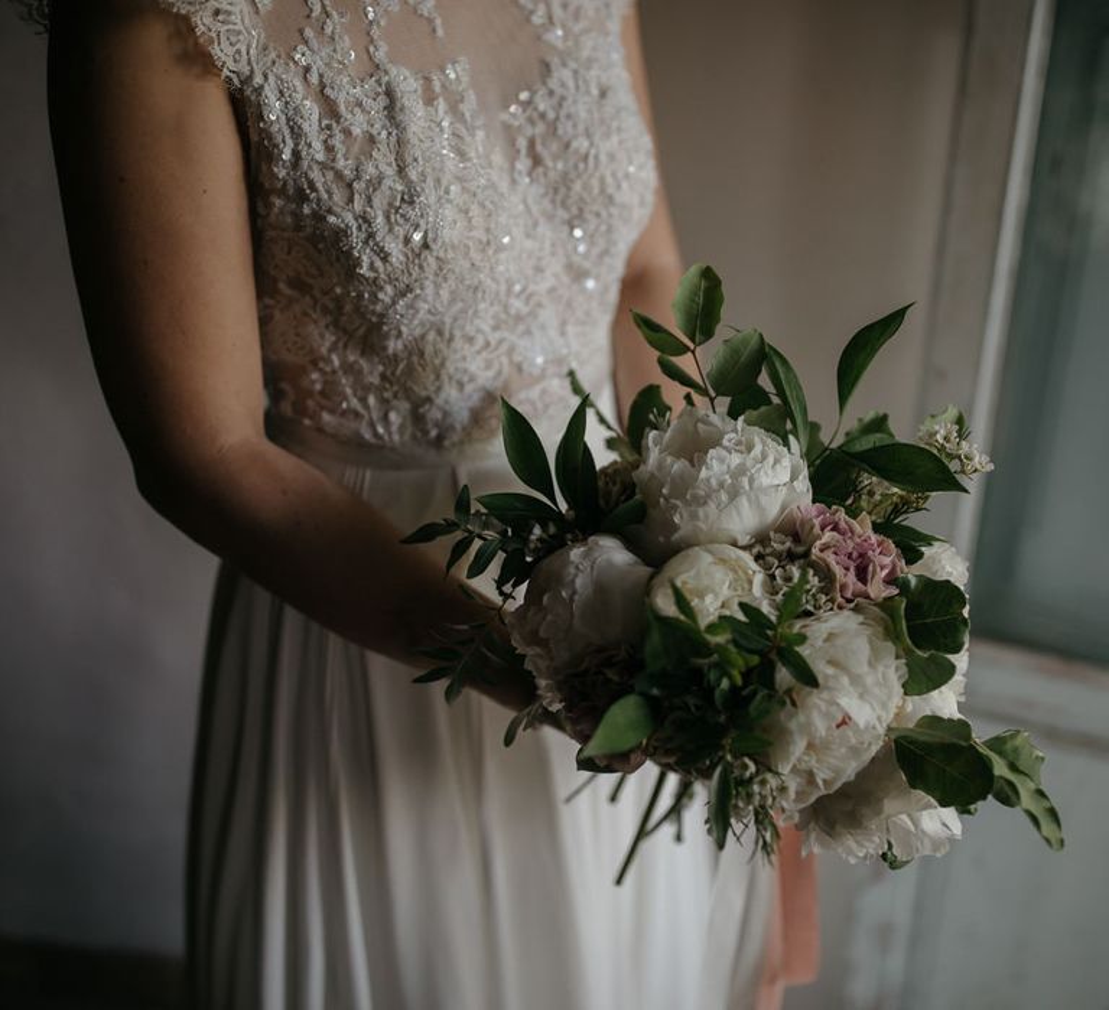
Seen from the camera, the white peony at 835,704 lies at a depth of 89 centimeters.
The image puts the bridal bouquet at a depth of 91 centimeters.
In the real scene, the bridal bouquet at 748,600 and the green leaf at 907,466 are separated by 16 centimeters, point to point.
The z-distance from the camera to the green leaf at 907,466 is 99 centimeters.
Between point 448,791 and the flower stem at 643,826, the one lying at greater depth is point 448,791.
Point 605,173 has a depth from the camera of 125 centimeters.
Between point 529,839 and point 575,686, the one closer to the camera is point 575,686.
